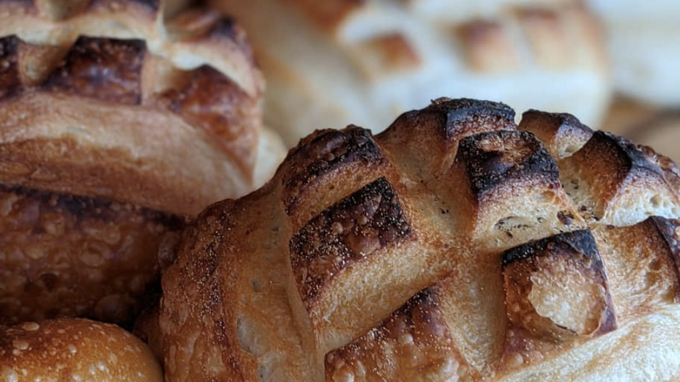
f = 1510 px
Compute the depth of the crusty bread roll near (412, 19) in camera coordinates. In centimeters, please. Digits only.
76.9

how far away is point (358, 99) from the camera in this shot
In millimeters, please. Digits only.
758

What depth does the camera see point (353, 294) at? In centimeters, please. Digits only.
48.7

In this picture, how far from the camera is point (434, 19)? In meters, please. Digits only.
0.773

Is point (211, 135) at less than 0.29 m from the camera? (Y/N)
N

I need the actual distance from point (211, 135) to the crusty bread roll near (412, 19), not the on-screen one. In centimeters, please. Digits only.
20.4

